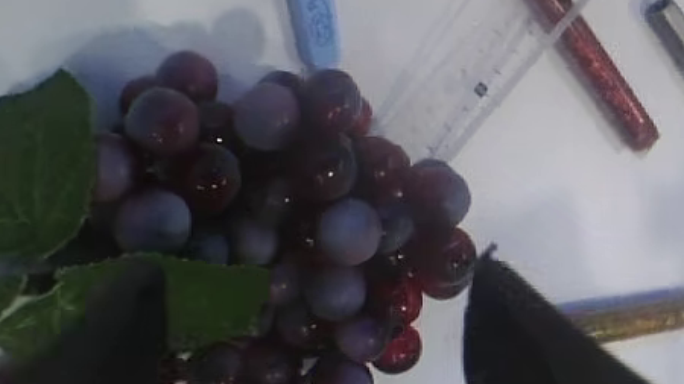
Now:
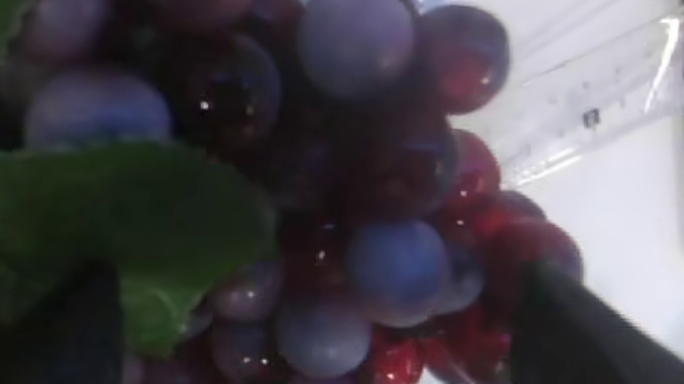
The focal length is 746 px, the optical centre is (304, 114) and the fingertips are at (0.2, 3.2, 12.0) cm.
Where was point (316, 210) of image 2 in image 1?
[292, 216]
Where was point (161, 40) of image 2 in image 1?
[166, 162]
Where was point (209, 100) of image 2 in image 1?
[200, 184]
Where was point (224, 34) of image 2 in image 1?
[195, 145]
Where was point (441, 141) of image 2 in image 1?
[335, 148]
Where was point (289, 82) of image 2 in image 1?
[242, 154]
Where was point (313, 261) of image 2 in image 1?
[308, 248]
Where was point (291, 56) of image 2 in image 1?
[237, 139]
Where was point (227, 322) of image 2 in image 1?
[280, 309]
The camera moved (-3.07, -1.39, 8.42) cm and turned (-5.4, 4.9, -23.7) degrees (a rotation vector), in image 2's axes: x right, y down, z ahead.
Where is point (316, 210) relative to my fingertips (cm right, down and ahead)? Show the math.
Match in image 1: (292, 216)
Lens distortion: small
With the camera's turn undone = (292, 216) rotated by (5.4, -4.9, 23.7) degrees = (204, 121)
Disparity in x = 204 - 316 = -112 px
Pixels from centre = 204 - 304 = -100 px
Depth = (focal length * move right - pixels from centre * move ahead) / disparity = (746 * (-3.07) - (-100) * 8.42) / (-112) = (-2290.22 - (-842)) / (-112) = -1448.22 / (-112) = 12.9 cm
Right of the camera = (x - centre x) * depth / focal length = (316 - 304) * 12.9 / 746 = 0.2 cm
Down from the camera = (y - centre y) * depth / focal length = (210 - 114) * 12.9 / 746 = 1.7 cm
Offset = (right, down, depth) - fingertips = (0.2, 1.7, 12.9) - (0.2, 3.2, 12.0) = (0.0, -1.5, 0.9) cm
Between the fingers? maybe
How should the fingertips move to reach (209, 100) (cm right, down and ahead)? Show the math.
Match in image 1: (200, 184)
Lens distortion: small
With the camera's turn undone = (200, 184) rotated by (5.4, -4.9, 23.7) degrees = (131, 54)
Disparity in x = 131 - 209 = -78 px
Pixels from centre = 131 - 304 = -173 px
Depth = (focal length * move right - pixels from centre * move ahead) / disparity = (746 * (-3.07) - (-173) * 8.42) / (-78) = (-2290.22 - (-1456.66)) / (-78) = -833.56 / (-78) = 10.7 cm
Right of the camera = (x - centre x) * depth / focal length = (209 - 304) * 10.7 / 746 = -1.4 cm
Down from the camera = (y - centre y) * depth / focal length = (100 - 114) * 10.7 / 746 = -0.2 cm
Offset = (right, down, depth) - fingertips = (-1.4, -0.2, 10.7) - (0.2, 3.2, 12.0) = (-1.6, -3.4, -1.3) cm
Between the fingers? no
